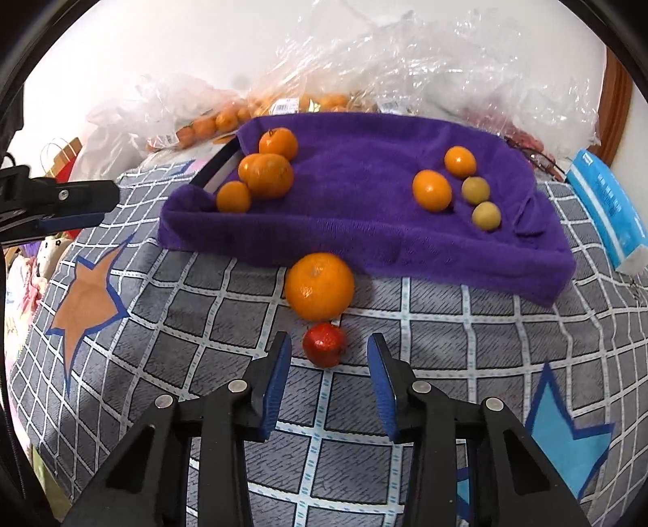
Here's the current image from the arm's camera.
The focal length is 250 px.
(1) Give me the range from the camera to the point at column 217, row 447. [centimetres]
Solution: 4.7 cm.
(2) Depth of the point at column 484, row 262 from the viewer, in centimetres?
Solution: About 13.3 cm from the camera.
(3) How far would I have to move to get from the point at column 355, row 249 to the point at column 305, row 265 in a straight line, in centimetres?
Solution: 3.3 cm or so.
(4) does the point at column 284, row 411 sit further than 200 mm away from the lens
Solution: No
